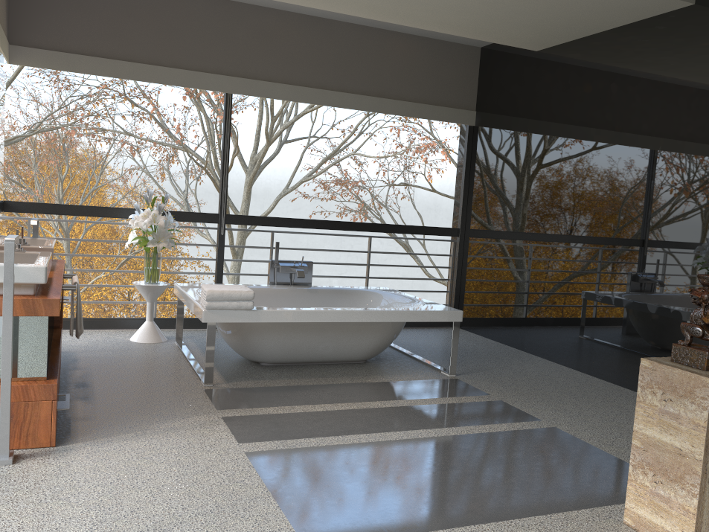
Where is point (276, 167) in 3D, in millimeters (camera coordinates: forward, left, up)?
(7927, 940, 1182)

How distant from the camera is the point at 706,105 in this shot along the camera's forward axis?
4465 millimetres

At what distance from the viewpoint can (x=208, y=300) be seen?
4.22 meters

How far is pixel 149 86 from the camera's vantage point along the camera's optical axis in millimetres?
7544

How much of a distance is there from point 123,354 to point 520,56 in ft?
14.7

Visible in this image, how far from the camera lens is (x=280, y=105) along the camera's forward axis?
8.07 m

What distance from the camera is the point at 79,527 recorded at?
2.38 m

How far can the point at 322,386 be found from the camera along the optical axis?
4483 mm

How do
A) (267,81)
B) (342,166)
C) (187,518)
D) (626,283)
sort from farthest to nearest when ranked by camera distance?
(342,166)
(267,81)
(626,283)
(187,518)

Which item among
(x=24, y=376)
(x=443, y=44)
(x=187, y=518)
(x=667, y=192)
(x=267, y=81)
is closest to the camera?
(x=187, y=518)

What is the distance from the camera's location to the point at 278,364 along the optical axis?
4.96m

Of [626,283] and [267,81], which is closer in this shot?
[626,283]

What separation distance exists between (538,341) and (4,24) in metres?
5.07

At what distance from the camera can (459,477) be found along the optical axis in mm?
3096

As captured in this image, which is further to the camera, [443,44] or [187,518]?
[443,44]

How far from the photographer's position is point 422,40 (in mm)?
6692

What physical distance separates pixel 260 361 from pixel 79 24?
3.20 m

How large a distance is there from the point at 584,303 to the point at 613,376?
0.64m

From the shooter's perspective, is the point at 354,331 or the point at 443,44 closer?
the point at 354,331

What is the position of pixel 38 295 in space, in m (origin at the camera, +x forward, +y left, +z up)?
(3.08, 1.48, -0.14)

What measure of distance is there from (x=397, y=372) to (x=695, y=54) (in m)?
3.07

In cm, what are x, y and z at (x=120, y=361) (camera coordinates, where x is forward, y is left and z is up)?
(475, 169, -69)

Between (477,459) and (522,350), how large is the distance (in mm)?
3004
